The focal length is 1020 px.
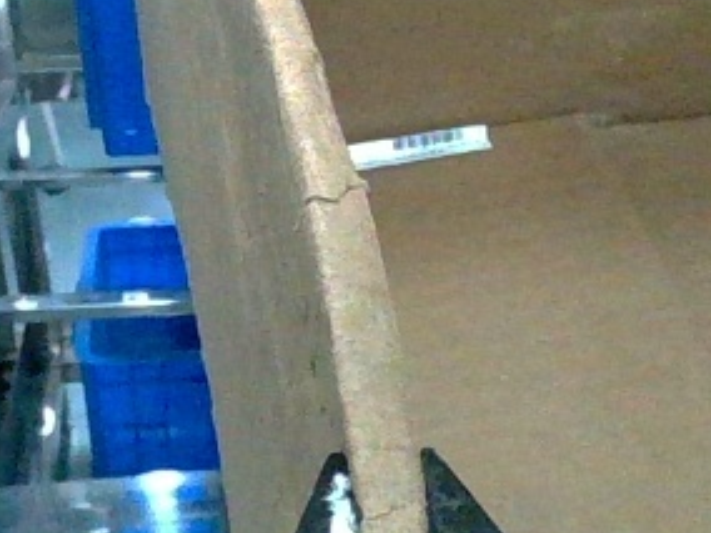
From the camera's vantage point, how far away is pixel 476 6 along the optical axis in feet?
1.031

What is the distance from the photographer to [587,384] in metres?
0.311

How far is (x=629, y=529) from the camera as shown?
11.19 inches

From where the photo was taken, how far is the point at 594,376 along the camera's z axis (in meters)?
0.313

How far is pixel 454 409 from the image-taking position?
11.87 inches

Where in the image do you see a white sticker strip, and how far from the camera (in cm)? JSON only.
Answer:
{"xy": [421, 141], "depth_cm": 36.0}

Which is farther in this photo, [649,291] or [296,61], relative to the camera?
[649,291]

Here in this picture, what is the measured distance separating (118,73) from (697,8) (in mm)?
461

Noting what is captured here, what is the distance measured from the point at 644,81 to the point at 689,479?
145 millimetres

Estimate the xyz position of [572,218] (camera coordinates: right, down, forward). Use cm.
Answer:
(7.3, -1.6, 34.9)

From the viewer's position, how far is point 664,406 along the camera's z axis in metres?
0.310

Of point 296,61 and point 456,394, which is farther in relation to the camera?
point 456,394

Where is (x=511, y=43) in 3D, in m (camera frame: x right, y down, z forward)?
(0.051, -0.073, 0.333)

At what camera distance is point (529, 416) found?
0.302 meters

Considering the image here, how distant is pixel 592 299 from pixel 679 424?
48mm

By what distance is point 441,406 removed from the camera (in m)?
0.302

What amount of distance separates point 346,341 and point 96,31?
0.647 metres
